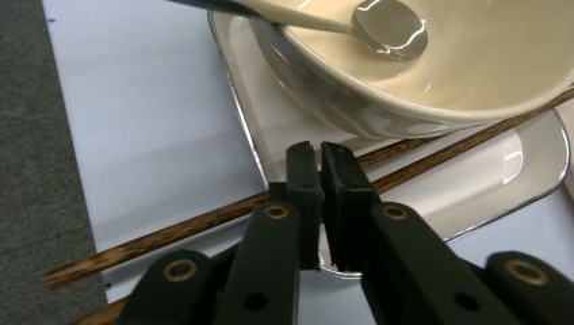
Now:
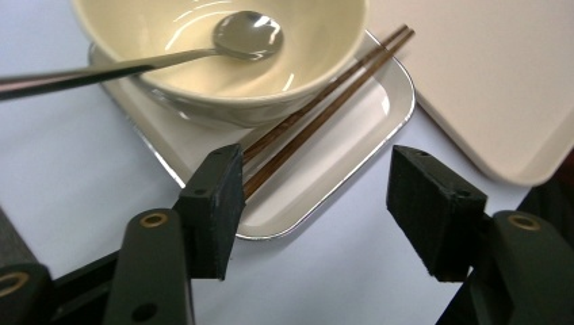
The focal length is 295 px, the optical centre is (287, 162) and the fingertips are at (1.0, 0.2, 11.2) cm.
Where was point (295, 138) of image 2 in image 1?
[409, 166]
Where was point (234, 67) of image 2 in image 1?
[361, 57]
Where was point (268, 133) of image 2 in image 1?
[379, 149]
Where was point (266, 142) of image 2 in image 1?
[374, 159]
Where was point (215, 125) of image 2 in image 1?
[323, 116]
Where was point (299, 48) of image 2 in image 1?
[444, 61]
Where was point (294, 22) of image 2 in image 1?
[447, 30]
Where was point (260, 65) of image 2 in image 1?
[390, 67]
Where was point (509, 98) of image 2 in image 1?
out of view
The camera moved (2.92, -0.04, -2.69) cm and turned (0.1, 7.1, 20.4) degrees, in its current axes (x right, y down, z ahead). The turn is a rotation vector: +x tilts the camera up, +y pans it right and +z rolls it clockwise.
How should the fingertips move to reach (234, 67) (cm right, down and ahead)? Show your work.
Match in image 1: (361, 57)
Lens distortion: small
Without the rotation = (361, 57) rotated by (-0.1, -7.1, -20.4) degrees = (284, 47)
Parallax in x = 284 - 234 = 50 px
Pixels from centre = 284 - 287 = -3 px
Depth = (focal length * move right - pixels from centre * move ahead) / parallax = (295 * 2.92 - (-3) * (-2.69)) / 50 = (861.4 - 8.07) / 50 = 853.33 / 50 = 17.1 cm
Right of the camera = (x - centre x) * depth / focal length = (234 - 287) * 17.1 / 295 = -3.1 cm
Down from the camera = (y - centre y) * depth / focal length = (67 - 162) * 17.1 / 295 = -5.5 cm
Offset = (right, down, depth) - fingertips = (-3.1, -5.5, 17.1) - (1.0, 0.2, 11.2) = (-4.1, -5.7, 5.9) cm
Would closing now pinch that exact spot? no
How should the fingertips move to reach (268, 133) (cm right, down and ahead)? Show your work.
Match in image 1: (379, 149)
Lens distortion: small
Without the rotation = (379, 149) rotated by (-0.1, -7.1, -20.4) degrees = (331, 126)
Parallax in x = 331 - 268 = 63 px
Pixels from centre = 331 - 287 = 44 px
Depth = (focal length * move right - pixels from centre * move ahead) / parallax = (295 * 2.92 - 44 * (-2.69)) / 63 = (861.4 - (-118.36)) / 63 = 979.76 / 63 = 15.6 cm
Right of the camera = (x - centre x) * depth / focal length = (268 - 287) * 15.6 / 295 = -1.0 cm
Down from the camera = (y - centre y) * depth / focal length = (133 - 162) * 15.6 / 295 = -1.5 cm
Offset = (right, down, depth) - fingertips = (-1.0, -1.5, 15.6) - (1.0, 0.2, 11.2) = (-2.0, -1.7, 4.4) cm
Would closing now pinch that exact spot? no
